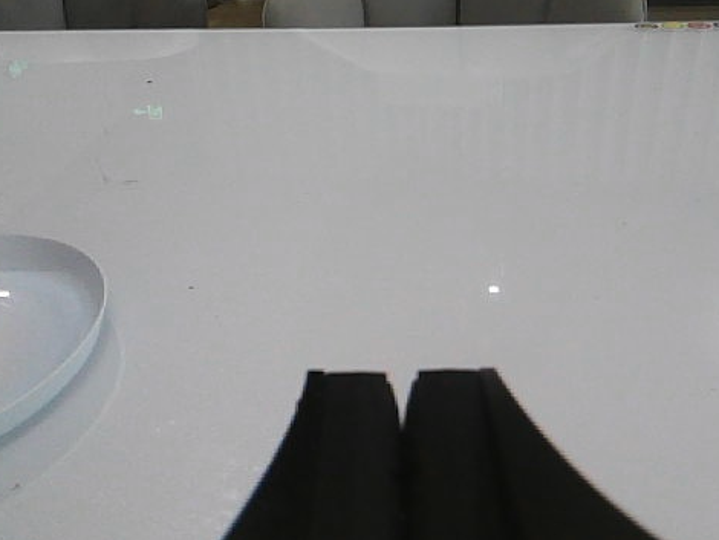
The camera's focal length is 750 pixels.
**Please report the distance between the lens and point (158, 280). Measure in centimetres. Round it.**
45 cm

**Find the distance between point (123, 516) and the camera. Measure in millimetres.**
314 mm

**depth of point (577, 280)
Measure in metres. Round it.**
0.43 m

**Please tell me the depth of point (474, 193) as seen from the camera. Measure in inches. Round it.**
21 in

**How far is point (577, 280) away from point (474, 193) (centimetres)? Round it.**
12 cm

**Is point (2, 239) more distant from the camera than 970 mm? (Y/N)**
N

